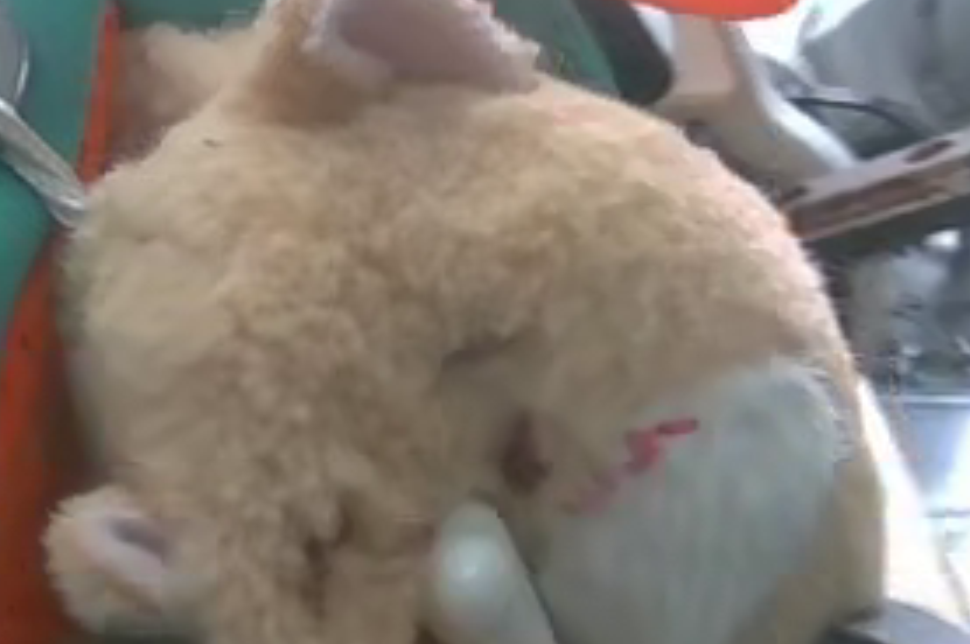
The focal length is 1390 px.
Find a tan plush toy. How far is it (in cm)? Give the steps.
Location: (463, 386)
Opposite edges: (62, 513), (876, 566)
Size in pixels = sqrt((876 - 62)**2 + (566 - 513)**2) = 816 px
Physical size ~ 5.3 cm
Depth = focal length * physical size / size in pixels = 1390 * 5.3 / 816 = 9.0 cm
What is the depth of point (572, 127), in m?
0.090
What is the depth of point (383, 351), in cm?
8.9
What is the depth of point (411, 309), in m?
0.089
